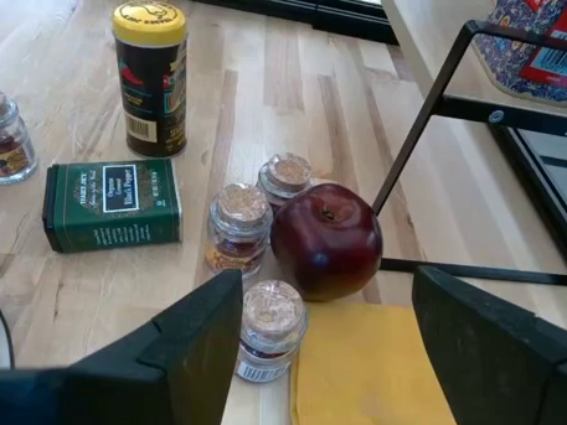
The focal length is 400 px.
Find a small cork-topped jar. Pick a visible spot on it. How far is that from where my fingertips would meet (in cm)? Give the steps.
Where the fingertips would meet: at (329, 289), depth ≈ 10.9 cm
Small cork-topped jar: at (240, 212), depth ≈ 23.7 cm
Forward = object depth − fingertip depth = 23.7 − 10.9 = 12.8 cm
Right of the fingertips ≈ -4.0 cm
Down from the fingertips ≈ -2.3 cm
Distance = √(forward² + right² + down²) = √(12.8² + (-4.0)² + (-2.3)²) = 13.6 cm
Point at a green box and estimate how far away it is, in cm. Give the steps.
Pixel: (111, 200)
Opposite edges: (107, 163), (115, 246)
Size in pixels = √((115 − 107)² + (246 − 163)²) = 83 px
Real size ≈ 5.8 cm
Depth = focal length × real size / size in pixels = 400 × 5.8 / 83 = 28.0 cm
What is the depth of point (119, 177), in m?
0.270
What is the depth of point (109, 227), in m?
0.251
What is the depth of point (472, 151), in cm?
43.6
